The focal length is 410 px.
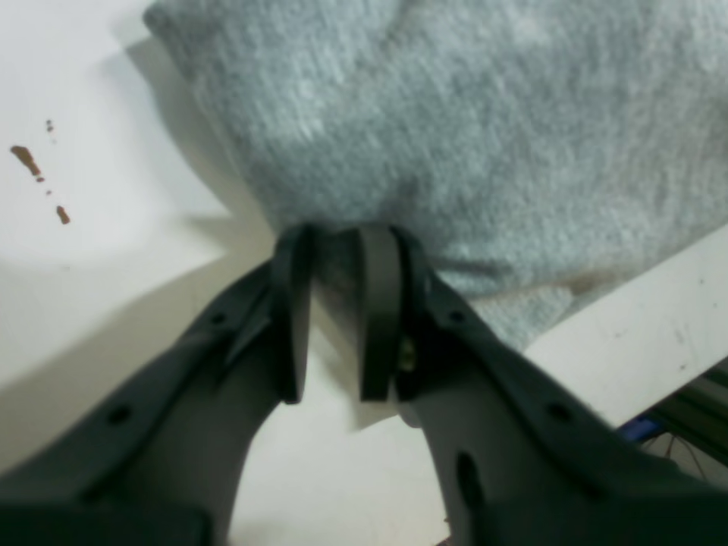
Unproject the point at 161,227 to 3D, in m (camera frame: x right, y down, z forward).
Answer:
(-0.060, -0.014, 0.119)

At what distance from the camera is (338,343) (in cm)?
13.9

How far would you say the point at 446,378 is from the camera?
0.08m

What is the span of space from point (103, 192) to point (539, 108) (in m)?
0.12

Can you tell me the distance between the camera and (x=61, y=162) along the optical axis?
0.362ft

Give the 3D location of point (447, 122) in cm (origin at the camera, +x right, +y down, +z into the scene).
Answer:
(2.2, -4.0, 11.1)

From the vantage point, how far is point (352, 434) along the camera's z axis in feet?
0.48

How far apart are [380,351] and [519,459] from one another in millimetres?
33

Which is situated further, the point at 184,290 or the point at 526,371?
the point at 184,290

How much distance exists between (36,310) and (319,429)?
9.7 centimetres

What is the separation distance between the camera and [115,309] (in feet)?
0.40

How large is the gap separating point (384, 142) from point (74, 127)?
0.09m

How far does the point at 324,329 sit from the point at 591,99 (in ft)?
0.34

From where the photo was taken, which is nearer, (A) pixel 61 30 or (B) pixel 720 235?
(A) pixel 61 30

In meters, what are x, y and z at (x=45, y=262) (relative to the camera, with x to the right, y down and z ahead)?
(-0.092, -0.003, 0.115)

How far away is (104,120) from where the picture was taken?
11.0 cm

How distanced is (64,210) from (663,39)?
0.17 meters

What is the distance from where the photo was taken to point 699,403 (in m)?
0.24

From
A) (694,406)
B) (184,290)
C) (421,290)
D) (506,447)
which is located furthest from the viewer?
(694,406)

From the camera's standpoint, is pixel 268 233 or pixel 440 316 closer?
pixel 440 316

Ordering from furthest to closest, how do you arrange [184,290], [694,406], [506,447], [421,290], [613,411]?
[694,406], [613,411], [184,290], [421,290], [506,447]

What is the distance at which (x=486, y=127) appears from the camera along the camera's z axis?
0.371 feet

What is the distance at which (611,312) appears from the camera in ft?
0.53
